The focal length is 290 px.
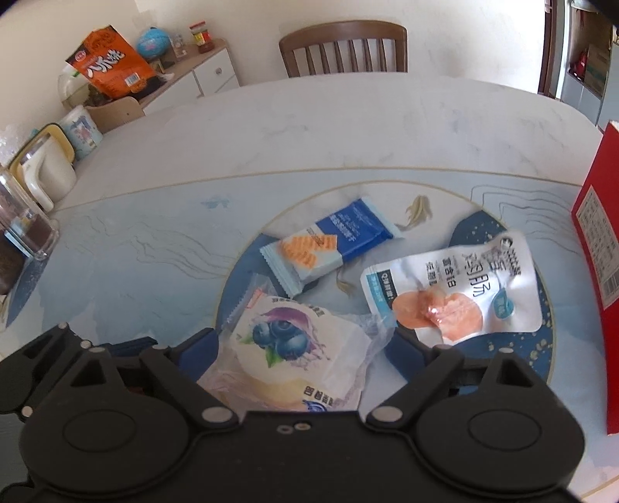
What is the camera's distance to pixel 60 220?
0.375 meters

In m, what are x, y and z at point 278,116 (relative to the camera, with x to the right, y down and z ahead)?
(-0.036, -0.209, 0.371)

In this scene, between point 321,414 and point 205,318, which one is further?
point 205,318

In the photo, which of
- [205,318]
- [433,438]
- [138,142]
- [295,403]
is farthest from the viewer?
[138,142]

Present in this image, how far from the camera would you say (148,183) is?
1.135ft

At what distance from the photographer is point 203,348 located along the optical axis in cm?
11.7

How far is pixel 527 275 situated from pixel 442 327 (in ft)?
0.253

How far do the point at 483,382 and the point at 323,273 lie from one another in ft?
0.464

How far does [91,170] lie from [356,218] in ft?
1.864

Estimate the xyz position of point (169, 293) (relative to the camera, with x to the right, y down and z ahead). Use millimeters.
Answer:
(-115, 25, 225)

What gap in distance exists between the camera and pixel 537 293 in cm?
14.6

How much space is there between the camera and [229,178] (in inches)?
11.91

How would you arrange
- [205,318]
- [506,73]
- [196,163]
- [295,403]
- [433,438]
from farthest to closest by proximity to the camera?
[506,73] → [196,163] → [205,318] → [295,403] → [433,438]

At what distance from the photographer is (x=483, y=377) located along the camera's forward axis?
6.7 cm

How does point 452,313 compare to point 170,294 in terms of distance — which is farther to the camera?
point 170,294

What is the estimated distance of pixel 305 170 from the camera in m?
0.282

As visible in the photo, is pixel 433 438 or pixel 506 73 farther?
pixel 506 73

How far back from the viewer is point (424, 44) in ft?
2.553

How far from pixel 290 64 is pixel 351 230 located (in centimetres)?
93.4

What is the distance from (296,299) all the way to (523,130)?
0.369 meters

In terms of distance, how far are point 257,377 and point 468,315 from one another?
127mm

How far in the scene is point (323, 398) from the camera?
0.118m

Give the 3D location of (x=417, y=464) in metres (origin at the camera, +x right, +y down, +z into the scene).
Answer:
(0.020, 0.036, 0.039)
